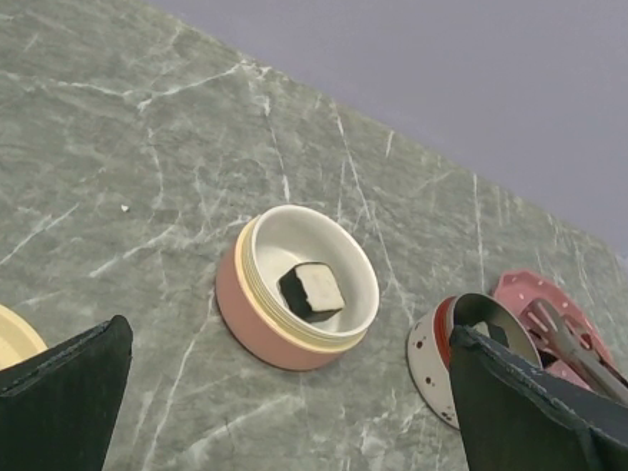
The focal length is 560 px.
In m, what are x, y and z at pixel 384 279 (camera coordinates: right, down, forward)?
(0.066, 0.042, 0.529)

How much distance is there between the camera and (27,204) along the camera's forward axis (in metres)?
0.363

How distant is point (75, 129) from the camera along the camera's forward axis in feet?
1.384

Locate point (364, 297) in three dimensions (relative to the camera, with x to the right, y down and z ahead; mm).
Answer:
(38, 47, 422)

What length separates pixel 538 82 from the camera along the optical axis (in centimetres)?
68.9

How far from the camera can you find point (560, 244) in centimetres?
81.6

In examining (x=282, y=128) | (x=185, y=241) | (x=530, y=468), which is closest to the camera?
(x=530, y=468)

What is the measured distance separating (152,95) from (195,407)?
0.925 feet

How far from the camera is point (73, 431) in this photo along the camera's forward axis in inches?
4.46

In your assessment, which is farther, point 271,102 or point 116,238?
point 271,102

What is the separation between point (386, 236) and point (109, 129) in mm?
282

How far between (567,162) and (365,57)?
0.343m

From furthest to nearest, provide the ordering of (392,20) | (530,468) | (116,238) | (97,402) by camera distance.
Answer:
(392,20) → (116,238) → (97,402) → (530,468)

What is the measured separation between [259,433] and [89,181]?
0.700ft

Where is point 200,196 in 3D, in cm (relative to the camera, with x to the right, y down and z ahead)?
(-9.2, -3.1, 45.6)

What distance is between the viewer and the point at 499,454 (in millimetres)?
107

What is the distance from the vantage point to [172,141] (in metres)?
0.475

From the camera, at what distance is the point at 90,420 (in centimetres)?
12.2

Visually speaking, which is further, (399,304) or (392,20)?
(392,20)

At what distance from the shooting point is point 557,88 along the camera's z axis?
696mm

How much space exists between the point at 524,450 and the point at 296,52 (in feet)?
1.949

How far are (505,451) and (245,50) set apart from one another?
587mm

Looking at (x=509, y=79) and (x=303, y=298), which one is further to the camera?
(x=509, y=79)
